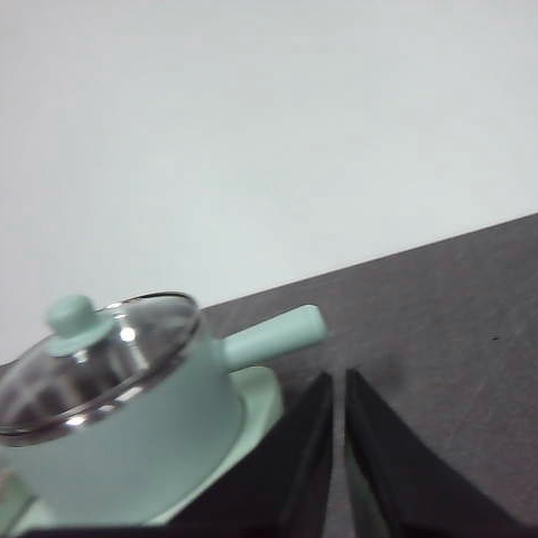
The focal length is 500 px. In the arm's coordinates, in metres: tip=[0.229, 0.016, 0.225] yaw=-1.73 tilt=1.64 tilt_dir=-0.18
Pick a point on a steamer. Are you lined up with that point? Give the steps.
Steamer: at (127, 430)
Where the gripper would land, going straight down: below the image
Error right in the image ~ -0.163 m
Error up in the image ~ 0.157 m
Image right, in the arm's axes = (cos(yaw), sin(yaw)) = (cos(-1.73), sin(-1.73)) = (-0.159, -0.987)
Image up, in the arm's axes = (-sin(yaw), cos(yaw)) = (0.987, -0.159)
Move = error right * image right + error up * image up = -0.163 * (-0.159, -0.987) + 0.157 * (0.987, -0.159) = (0.181, 0.136) m
Goal = tip + move = (0.229, 0.016) + (0.181, 0.136) = (0.410, 0.152) m
Distance to move = sqrt(0.181**2 + 0.136**2) = 0.226 m
Lined up (within 0.02 m)? 0.226 >= 0.02, so no
